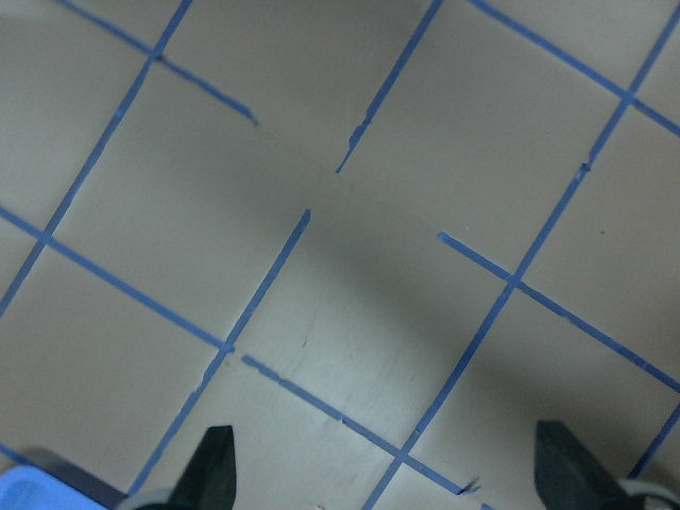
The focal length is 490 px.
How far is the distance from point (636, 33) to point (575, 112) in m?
0.114

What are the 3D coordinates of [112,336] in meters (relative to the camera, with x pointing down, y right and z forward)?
(0.090, -0.262, 0.560)

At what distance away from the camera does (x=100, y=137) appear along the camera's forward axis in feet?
1.811

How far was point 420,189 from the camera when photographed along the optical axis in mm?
559

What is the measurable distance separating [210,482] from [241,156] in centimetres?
47.2

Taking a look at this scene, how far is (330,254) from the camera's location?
560 mm

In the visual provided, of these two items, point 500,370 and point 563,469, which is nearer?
point 563,469

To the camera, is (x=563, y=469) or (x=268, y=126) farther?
(x=268, y=126)

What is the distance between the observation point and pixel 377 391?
1.857ft

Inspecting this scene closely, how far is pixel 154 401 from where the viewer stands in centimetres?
56.3

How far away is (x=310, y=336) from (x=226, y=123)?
10.15 inches

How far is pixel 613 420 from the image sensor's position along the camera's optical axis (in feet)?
1.872

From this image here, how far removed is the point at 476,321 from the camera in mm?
565

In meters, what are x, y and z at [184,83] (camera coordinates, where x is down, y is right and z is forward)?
(-0.194, -0.177, 0.551)

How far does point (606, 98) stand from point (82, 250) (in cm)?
61.8

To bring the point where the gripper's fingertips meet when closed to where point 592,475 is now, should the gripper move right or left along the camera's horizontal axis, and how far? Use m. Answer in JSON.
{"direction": "right", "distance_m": 0.045}

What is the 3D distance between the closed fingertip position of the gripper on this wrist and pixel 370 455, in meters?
0.443

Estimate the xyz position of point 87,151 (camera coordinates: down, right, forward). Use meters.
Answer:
(-0.119, -0.286, 0.552)

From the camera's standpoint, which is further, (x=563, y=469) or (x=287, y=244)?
(x=287, y=244)

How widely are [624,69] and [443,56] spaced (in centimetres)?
20.7

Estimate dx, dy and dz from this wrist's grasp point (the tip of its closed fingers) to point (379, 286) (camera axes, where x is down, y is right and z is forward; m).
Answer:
(-0.024, 0.030, 0.402)

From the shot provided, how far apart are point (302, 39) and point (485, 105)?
21.8 centimetres

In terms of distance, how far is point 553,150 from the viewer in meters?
0.560

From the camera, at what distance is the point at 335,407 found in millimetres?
566

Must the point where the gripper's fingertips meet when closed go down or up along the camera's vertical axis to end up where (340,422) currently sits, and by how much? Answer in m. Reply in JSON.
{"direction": "down", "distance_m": 0.133}
